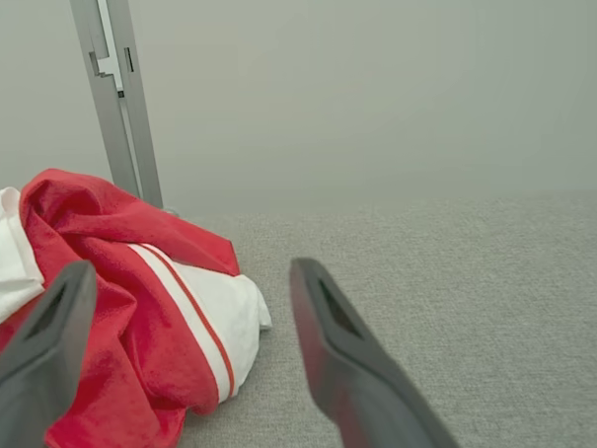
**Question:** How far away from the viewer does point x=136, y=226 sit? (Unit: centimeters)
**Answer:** Close to 25.9 cm.

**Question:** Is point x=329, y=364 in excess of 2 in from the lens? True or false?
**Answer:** True

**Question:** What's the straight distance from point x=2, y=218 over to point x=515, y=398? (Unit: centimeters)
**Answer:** I'd say 26.8 cm.

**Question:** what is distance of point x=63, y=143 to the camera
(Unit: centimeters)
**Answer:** It's 72.0 cm away.

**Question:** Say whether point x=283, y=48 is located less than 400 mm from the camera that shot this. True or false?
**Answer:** False

